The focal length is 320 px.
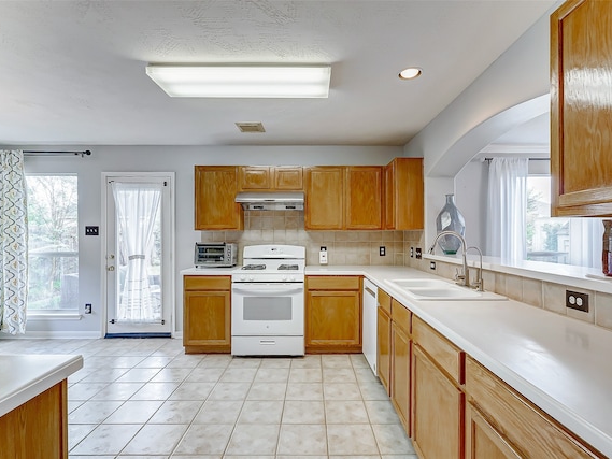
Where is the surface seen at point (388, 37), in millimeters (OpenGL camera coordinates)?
(455, 1057, -1755)

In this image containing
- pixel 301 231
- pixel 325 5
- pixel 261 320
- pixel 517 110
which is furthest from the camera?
pixel 301 231

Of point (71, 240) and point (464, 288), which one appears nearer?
point (464, 288)

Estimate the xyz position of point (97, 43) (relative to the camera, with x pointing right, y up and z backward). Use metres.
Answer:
(-1.19, 1.06, -1.85)

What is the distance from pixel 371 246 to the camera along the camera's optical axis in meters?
4.07

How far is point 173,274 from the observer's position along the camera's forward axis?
4.05 metres

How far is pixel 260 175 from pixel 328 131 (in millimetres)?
927

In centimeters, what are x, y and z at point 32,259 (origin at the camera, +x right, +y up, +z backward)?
(-349, -38, -416)

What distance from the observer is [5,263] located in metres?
3.87

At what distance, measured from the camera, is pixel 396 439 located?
6.66 ft

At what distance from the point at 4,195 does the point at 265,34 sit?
4.04 metres

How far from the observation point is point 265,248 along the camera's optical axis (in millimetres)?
3952

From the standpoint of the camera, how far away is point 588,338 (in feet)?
3.85

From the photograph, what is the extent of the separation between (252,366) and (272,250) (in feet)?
4.35

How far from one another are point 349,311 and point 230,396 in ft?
4.74

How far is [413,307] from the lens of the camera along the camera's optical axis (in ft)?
5.80

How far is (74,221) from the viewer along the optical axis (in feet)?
13.7

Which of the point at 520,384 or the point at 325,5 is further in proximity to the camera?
the point at 325,5

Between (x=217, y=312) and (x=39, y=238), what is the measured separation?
8.73 feet

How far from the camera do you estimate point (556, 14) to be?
3.65 ft

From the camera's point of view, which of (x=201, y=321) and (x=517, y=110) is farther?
(x=201, y=321)

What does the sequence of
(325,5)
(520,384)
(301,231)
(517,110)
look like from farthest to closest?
(301,231), (517,110), (325,5), (520,384)

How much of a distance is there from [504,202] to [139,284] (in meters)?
4.84
